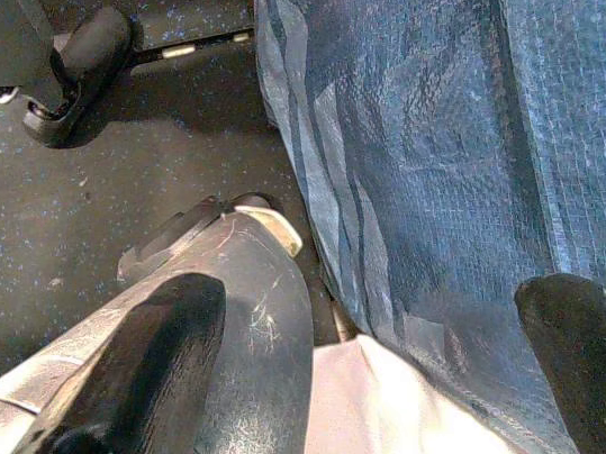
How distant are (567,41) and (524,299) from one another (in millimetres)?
61

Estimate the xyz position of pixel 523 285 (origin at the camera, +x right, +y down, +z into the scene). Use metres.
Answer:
(0.049, 0.013, 0.099)

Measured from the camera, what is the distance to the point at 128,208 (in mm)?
623

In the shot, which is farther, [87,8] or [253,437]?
[87,8]

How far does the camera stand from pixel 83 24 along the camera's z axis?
0.57 meters

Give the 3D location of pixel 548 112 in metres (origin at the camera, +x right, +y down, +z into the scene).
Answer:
(0.062, -0.029, 0.114)

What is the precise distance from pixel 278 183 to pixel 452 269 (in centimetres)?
46.0

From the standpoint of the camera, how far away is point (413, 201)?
0.19m

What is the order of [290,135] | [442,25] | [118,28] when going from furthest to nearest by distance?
[118,28], [290,135], [442,25]

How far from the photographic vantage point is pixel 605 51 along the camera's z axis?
9.8 centimetres

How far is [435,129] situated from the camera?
16.3cm

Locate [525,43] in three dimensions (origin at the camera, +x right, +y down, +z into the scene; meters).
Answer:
(0.056, -0.046, 0.113)

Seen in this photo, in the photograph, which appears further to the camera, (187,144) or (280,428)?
(187,144)

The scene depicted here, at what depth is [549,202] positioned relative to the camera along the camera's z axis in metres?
0.12

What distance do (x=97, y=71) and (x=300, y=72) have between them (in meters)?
0.40

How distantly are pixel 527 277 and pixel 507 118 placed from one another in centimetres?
4.9

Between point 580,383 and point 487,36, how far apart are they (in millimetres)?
99

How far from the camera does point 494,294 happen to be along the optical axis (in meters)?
0.16

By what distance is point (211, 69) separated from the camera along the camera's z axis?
0.60 meters

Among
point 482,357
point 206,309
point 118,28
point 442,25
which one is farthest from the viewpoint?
point 118,28

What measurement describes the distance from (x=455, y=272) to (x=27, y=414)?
0.15 meters

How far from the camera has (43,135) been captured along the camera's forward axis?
1.892 feet

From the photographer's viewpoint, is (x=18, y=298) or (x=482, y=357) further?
(x=18, y=298)
